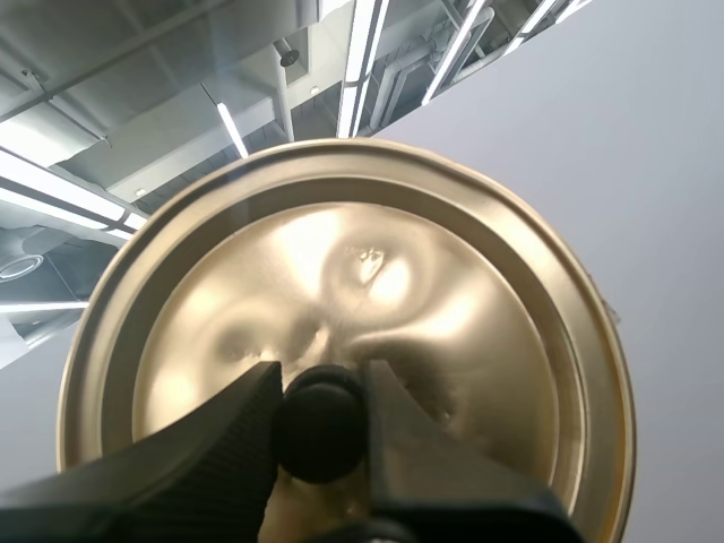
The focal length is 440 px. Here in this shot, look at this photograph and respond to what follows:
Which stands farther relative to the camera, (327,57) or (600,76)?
(327,57)

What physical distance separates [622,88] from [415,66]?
324.2 centimetres

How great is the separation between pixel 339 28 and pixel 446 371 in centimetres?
291.2

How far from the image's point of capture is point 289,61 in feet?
8.435

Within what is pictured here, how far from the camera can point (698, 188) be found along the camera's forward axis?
410 millimetres

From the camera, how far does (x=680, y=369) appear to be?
0.408 m

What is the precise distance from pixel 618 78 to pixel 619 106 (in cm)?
2.7

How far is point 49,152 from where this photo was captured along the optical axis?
2228 mm

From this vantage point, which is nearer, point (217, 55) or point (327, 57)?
point (217, 55)

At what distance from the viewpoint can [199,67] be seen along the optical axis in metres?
2.272

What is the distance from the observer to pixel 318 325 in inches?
5.64

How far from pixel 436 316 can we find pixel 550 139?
12.54 inches

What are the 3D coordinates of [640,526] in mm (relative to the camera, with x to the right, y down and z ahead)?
(250, 239, 402)

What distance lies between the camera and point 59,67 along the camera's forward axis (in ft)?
6.172

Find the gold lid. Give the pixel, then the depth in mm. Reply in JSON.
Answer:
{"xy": [341, 328], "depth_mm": 143}

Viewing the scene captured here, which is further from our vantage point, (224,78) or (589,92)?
(224,78)

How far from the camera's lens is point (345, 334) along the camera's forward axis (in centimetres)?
14.2

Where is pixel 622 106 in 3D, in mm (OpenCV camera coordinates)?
(234, -150, 403)
